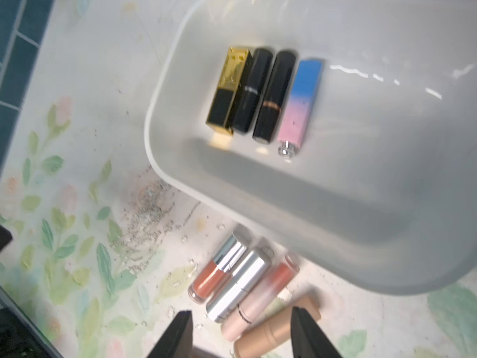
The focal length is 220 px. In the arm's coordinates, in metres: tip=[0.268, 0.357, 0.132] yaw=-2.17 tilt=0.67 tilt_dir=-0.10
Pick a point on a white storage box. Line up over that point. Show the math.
White storage box: pixel (394, 194)
Going straight down, the gripper lands at: (279, 268)
Gap right in the image: about 0.093 m
Gap up in the image: about 0.060 m
Image right, in the arm's axes = (cos(yaw), sin(yaw)) = (cos(-2.17), sin(-2.17)) = (-0.564, -0.826)
Image up, in the arm's axes = (-sin(yaw), cos(yaw)) = (0.826, -0.564)
Move = gap right * image right + gap up * image up = 0.093 * (-0.564, -0.826) + 0.060 * (0.826, -0.564) = (-0.003, -0.111) m
Goal = tip + move = (0.268, 0.357) + (-0.003, -0.111) = (0.265, 0.246) m
Length of the move = sqrt((-0.003)^2 + (-0.111)^2) = 0.111 m
Already lined up (within 0.02 m)? 0.111 >= 0.02, so no
